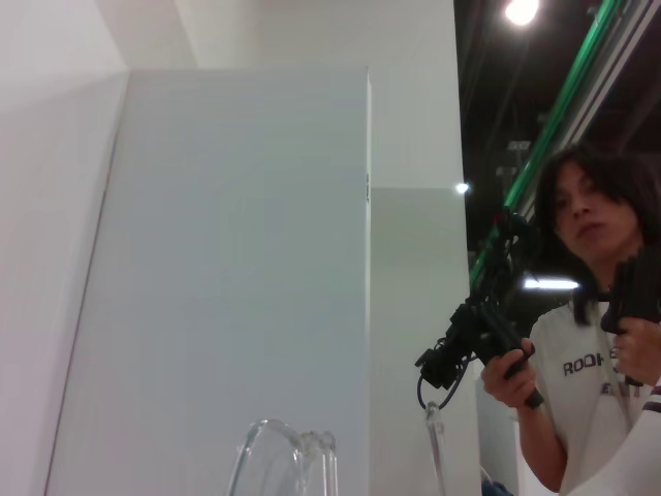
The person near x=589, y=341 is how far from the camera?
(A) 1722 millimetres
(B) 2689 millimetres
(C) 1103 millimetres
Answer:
(C)
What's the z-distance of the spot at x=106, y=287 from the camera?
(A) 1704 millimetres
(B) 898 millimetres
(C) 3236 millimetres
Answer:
(B)
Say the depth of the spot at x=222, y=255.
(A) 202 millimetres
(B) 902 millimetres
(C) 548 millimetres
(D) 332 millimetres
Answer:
(B)
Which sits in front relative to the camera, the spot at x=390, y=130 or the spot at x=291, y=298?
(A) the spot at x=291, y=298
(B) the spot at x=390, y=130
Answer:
(A)
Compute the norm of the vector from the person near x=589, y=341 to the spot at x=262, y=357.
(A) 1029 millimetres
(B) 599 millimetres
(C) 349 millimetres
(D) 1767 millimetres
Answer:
(B)
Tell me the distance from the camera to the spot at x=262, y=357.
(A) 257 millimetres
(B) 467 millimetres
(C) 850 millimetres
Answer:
(C)
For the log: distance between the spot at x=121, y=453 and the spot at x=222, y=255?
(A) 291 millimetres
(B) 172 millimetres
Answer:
(A)
